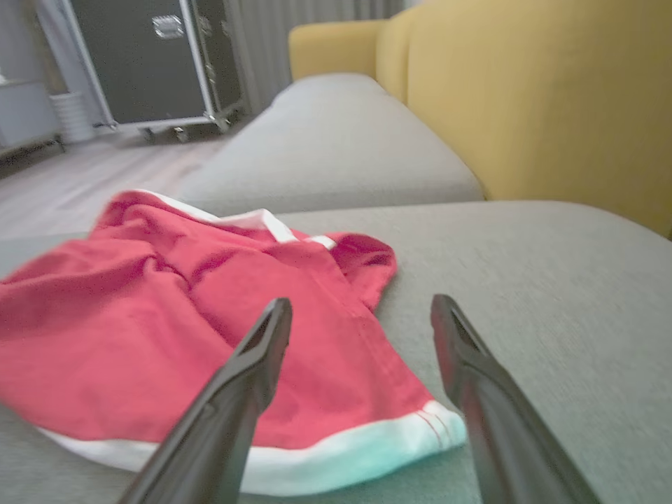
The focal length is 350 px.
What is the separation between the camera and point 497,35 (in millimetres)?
591

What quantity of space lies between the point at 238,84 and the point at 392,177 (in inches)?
115.93

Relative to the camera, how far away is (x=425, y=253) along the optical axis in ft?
0.98

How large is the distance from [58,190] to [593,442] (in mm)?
2308

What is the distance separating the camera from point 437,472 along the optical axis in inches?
5.63

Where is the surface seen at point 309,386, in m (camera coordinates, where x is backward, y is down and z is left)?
(-0.165, 0.066, 0.013)

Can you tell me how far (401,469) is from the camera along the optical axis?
0.14m

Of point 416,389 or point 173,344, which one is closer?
point 416,389

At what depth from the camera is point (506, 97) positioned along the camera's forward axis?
0.56 m

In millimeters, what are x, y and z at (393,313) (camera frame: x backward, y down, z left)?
(-231, 42, -39)

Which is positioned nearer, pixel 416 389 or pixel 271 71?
pixel 416 389

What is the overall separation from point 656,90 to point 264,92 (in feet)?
11.00

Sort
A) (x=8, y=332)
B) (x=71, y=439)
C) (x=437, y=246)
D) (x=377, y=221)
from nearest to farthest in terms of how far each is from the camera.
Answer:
(x=71, y=439) → (x=8, y=332) → (x=437, y=246) → (x=377, y=221)

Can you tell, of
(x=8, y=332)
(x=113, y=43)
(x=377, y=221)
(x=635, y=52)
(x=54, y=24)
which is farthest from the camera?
(x=54, y=24)

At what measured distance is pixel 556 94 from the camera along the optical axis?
0.47m

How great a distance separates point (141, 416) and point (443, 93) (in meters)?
0.97

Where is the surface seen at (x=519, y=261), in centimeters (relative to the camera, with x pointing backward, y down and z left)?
(-28.1, 0.8, -15.4)

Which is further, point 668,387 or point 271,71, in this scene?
point 271,71

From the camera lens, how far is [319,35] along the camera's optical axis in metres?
2.41

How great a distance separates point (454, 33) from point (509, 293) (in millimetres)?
807

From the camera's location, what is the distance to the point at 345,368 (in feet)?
0.55

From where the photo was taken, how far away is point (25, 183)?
2006 mm

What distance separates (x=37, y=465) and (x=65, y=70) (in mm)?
3889
